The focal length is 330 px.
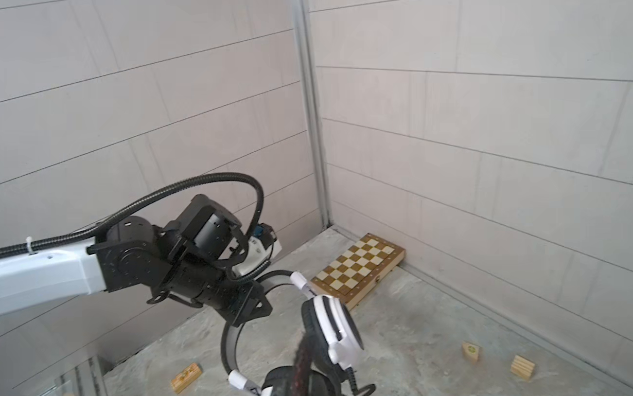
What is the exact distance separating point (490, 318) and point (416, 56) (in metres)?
0.534

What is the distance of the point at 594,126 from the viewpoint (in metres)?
0.498

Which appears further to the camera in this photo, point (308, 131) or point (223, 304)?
point (308, 131)

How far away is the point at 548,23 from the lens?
492 mm

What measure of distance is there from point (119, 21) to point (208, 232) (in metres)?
0.472

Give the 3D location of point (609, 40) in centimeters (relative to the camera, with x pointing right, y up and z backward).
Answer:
(37.5, 18.9, -45.3)

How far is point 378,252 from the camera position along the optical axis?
889mm

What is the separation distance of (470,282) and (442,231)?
128 millimetres

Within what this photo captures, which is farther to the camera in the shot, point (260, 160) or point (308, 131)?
point (308, 131)

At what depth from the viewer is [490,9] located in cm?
54.1

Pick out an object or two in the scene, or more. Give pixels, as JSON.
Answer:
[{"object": "braided black-and-red cord", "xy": [299, 364]}]

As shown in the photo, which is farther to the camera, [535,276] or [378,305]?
[378,305]

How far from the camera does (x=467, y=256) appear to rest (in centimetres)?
75.6

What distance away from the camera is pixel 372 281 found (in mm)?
812

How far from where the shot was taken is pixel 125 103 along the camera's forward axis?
2.167ft

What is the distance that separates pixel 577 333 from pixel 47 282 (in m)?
0.840

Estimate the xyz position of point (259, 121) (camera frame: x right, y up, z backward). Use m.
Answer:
(-0.156, 0.185, -0.871)

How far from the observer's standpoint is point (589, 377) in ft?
1.949
